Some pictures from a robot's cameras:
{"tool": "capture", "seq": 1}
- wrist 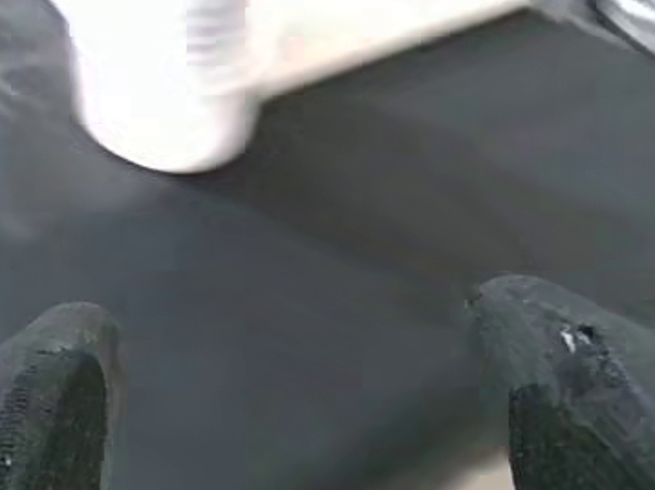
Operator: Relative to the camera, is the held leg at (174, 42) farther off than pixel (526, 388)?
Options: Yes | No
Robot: Yes
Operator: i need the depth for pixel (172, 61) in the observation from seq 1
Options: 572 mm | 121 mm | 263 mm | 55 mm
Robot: 263 mm
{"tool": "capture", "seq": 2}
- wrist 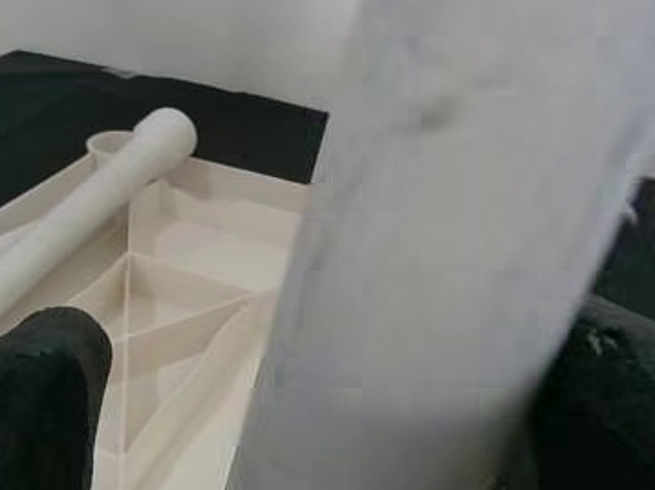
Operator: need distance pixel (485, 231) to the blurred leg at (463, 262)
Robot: 4 mm
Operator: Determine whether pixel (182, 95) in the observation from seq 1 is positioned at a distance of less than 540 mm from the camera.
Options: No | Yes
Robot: Yes
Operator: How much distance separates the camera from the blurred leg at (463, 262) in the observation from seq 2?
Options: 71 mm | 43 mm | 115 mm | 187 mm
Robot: 71 mm
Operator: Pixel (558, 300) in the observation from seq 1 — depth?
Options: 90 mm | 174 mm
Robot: 90 mm
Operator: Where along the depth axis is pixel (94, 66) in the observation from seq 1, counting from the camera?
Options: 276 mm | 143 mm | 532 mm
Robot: 276 mm
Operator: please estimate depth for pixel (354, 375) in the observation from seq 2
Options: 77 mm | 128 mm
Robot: 77 mm
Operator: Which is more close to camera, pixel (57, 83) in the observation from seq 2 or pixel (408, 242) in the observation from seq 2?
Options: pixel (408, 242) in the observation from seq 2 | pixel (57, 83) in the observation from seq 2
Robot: pixel (408, 242) in the observation from seq 2
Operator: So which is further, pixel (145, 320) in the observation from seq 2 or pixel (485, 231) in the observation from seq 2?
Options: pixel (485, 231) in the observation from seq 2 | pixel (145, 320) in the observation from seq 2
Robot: pixel (145, 320) in the observation from seq 2
